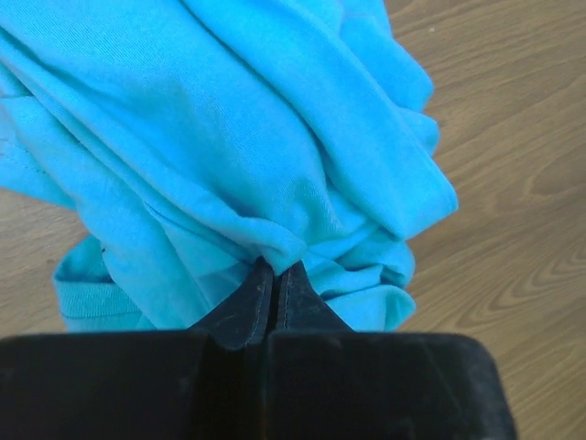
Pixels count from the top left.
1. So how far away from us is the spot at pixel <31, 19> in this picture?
11.1 centimetres.
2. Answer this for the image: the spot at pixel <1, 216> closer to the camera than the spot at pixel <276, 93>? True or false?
False.
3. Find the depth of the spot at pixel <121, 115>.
12.3 centimetres.
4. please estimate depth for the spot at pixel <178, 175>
12.8 centimetres.
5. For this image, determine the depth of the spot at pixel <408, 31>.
20.1 centimetres.
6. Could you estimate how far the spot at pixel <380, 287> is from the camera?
17.1 centimetres.
